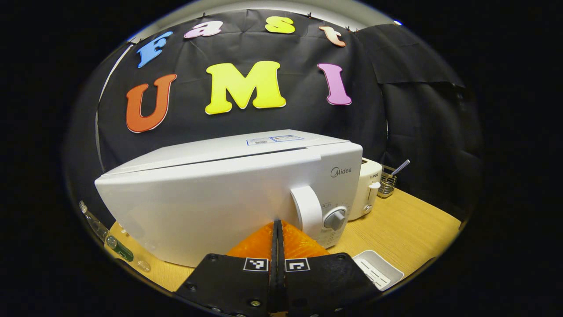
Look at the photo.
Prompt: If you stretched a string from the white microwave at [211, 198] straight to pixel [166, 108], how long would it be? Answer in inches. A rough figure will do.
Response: 23 in

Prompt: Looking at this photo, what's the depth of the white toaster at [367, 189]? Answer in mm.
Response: 268 mm

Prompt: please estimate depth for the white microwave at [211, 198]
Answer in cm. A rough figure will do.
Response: 11 cm

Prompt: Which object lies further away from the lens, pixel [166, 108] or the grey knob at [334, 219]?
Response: pixel [166, 108]

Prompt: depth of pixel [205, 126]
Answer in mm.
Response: 499 mm

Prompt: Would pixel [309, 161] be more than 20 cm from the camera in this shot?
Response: no

